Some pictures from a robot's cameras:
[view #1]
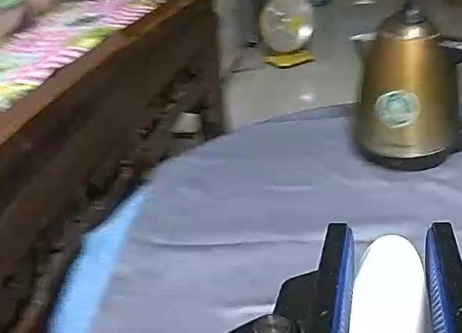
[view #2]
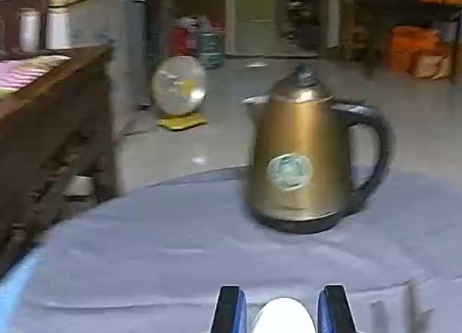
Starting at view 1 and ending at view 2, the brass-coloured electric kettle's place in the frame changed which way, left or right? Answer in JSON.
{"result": "left"}
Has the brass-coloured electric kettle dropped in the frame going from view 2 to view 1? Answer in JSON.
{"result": "no"}
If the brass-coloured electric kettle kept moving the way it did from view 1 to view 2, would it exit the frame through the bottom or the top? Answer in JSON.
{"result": "the bottom"}
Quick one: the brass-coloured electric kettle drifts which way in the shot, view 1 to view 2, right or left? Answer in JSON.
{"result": "left"}
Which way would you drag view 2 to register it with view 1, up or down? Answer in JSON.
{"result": "up"}
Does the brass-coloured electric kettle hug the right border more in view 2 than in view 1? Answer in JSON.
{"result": "no"}
